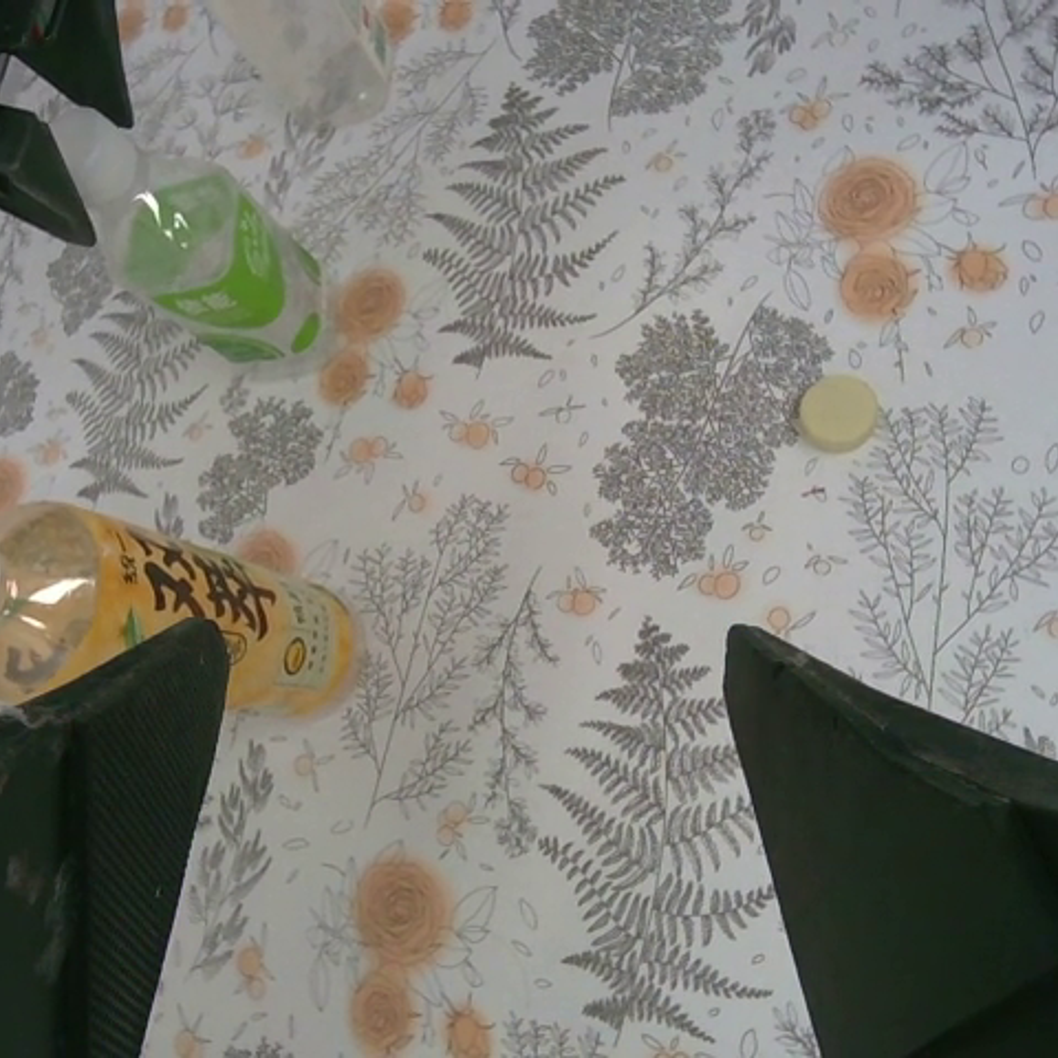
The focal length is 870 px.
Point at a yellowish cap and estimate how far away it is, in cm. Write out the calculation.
Pixel: (840, 402)
Edge pixels: (799, 413), (878, 413)
Apparent size = 878 − 799 = 79 px
Physical size ≈ 3.0 cm
Distance = focal length × physical size ÷ apparent size = 870 × 3.0 ÷ 79 = 33.0 cm
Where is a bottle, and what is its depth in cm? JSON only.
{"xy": [34, 596], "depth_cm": 24.0}
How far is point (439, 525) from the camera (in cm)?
40.4
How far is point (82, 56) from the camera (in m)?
0.312
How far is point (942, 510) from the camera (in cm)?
33.3
